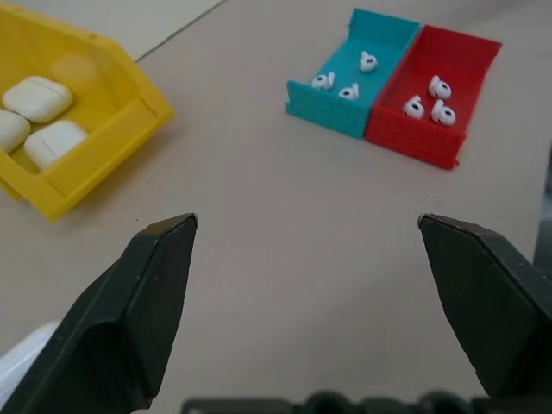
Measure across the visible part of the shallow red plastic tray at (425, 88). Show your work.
Real span ≈ 7.4 cm
Opposite edges: (392, 76), (473, 106)
Span in the image = √((473 − 392)² + (106 − 76)²) = 86 px
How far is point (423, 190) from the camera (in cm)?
24.1
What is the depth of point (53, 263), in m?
0.219
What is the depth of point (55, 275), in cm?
21.4
